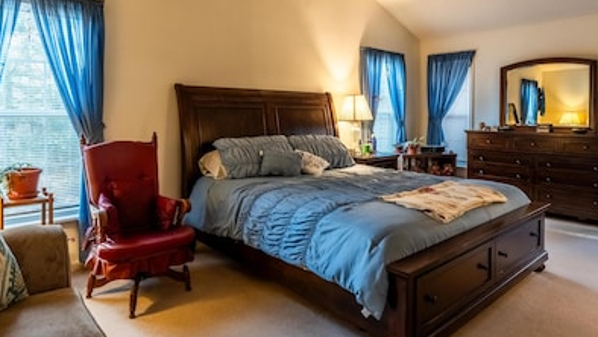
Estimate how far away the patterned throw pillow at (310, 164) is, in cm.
404.3
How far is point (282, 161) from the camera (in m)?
3.807
